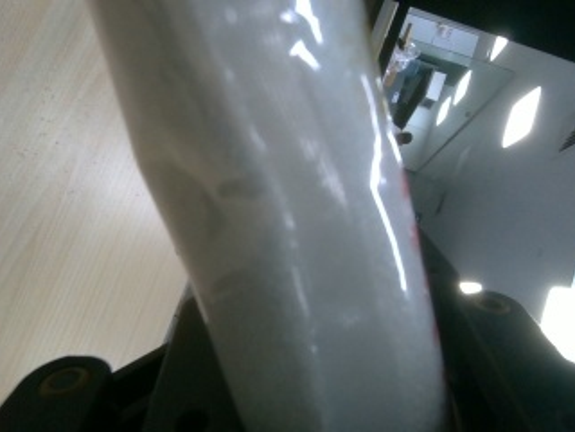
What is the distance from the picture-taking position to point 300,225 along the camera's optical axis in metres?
0.062

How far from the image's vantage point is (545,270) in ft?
7.807

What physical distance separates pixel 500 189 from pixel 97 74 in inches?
118.47

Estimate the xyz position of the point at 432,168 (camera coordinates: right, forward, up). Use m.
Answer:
(1.220, 3.271, 0.401)

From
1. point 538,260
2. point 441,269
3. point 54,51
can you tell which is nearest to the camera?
point 441,269

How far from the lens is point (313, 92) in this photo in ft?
0.200

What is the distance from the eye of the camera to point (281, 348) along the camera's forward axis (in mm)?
63

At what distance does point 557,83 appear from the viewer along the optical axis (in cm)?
256.5

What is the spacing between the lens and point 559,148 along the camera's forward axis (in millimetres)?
2453

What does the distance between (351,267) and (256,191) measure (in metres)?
0.020

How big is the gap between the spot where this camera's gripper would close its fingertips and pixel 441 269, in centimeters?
3.7

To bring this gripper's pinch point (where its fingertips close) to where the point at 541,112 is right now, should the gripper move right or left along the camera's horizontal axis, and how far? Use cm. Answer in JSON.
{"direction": "right", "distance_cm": 172.0}

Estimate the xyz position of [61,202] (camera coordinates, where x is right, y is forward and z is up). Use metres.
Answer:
(-0.148, 0.257, 0.009)

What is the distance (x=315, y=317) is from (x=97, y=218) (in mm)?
287

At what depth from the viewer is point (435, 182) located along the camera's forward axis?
321.7 centimetres

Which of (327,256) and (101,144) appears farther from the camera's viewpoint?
(101,144)

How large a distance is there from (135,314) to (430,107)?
319.3 centimetres

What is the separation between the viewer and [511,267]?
2593mm

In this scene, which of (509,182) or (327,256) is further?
(509,182)

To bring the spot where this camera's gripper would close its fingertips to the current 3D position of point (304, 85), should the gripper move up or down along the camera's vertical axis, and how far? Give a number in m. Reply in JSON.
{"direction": "up", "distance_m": 0.027}

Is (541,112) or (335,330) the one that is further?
(541,112)

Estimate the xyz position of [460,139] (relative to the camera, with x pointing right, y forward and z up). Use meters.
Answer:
(1.396, 3.115, 0.614)

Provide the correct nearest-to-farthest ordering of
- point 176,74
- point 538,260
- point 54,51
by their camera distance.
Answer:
1. point 176,74
2. point 54,51
3. point 538,260

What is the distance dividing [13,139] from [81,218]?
9.3 cm

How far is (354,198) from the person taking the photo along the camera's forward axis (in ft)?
0.210

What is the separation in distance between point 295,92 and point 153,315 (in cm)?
51.3

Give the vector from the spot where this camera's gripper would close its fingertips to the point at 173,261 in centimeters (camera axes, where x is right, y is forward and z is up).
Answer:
(-16.1, 40.6, -5.4)
